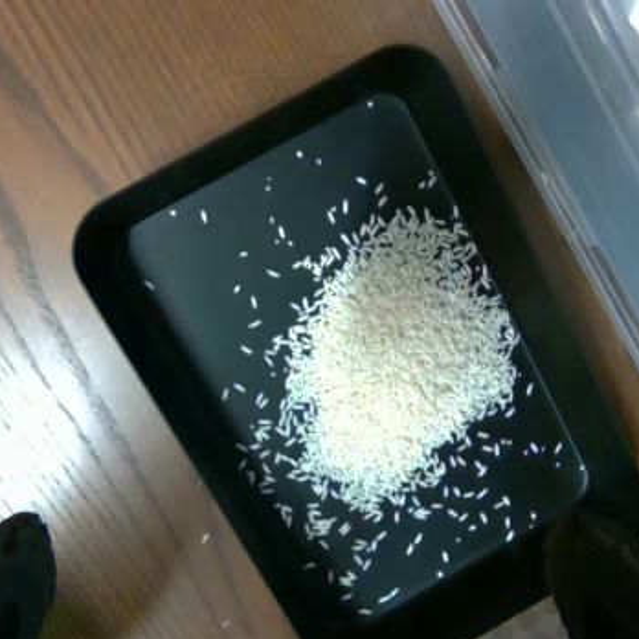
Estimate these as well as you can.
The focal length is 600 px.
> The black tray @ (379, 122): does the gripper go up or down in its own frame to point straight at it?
Up.
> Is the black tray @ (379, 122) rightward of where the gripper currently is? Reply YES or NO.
YES.
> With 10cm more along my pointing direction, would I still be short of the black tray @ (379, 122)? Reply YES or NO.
YES.
